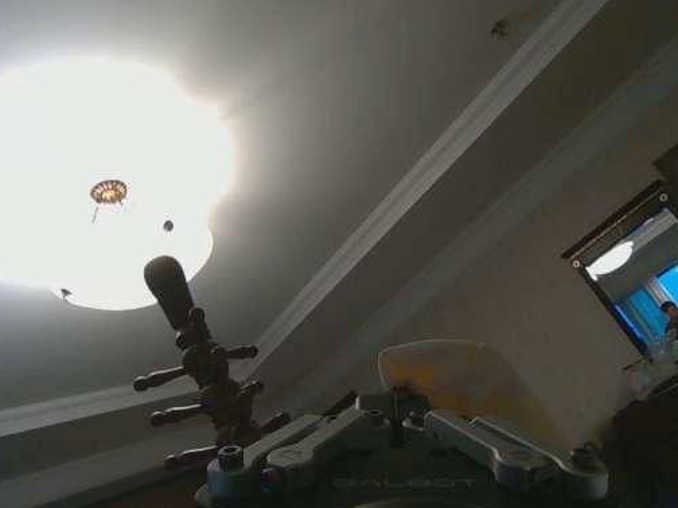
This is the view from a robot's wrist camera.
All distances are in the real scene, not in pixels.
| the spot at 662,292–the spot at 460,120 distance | 1.63 m |
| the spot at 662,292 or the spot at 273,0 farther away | The spot at 662,292 |
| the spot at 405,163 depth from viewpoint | 3.03 m |
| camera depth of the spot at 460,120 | 2.91 m |
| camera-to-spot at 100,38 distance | 1.62 m |
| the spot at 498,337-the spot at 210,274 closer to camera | The spot at 210,274 |
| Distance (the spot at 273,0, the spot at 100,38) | 0.56 m |
